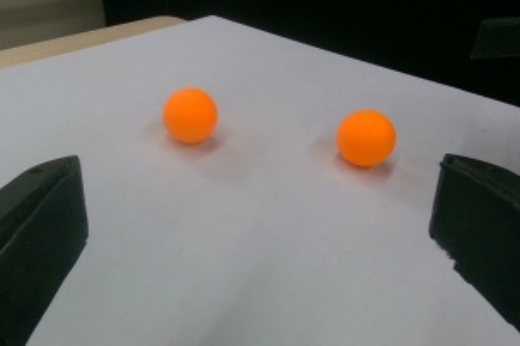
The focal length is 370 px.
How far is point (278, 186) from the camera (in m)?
0.246
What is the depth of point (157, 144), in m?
0.276
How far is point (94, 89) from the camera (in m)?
0.339
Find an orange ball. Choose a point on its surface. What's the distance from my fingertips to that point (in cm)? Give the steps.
Where the fingertips would meet: at (251, 171), depth ≈ 11.4 cm
Orange ball: at (191, 109), depth ≈ 25.6 cm
Forward = object depth - fingertip depth = 25.6 - 11.4 = 14.2 cm
Right of the fingertips ≈ -2.9 cm
Down from the fingertips ≈ -3.3 cm
Straight-line distance = √(forward² + right² + down²) = √(14.2² + (-2.9)² + (-3.3)²) = 14.9 cm
